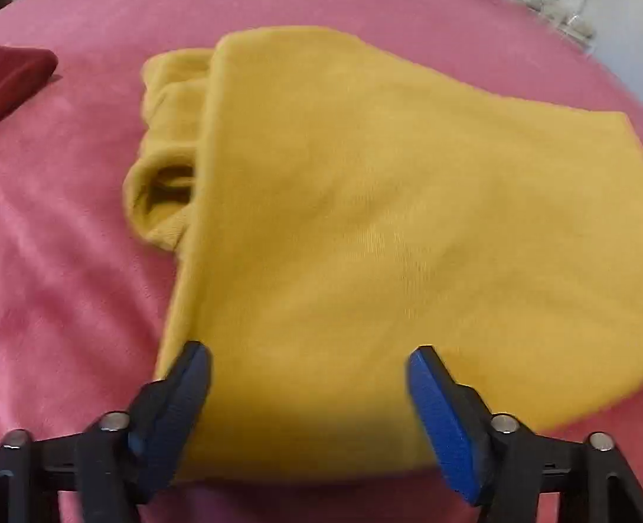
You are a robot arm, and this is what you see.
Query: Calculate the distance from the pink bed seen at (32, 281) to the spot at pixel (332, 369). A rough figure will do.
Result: My estimate is 6 inches.
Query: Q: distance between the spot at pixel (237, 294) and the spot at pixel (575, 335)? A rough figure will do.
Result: My estimate is 6 inches.
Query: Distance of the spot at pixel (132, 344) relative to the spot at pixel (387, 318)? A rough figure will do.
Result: Somewhere around 4 inches.
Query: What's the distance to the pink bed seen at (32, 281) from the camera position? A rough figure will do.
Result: About 5 inches.
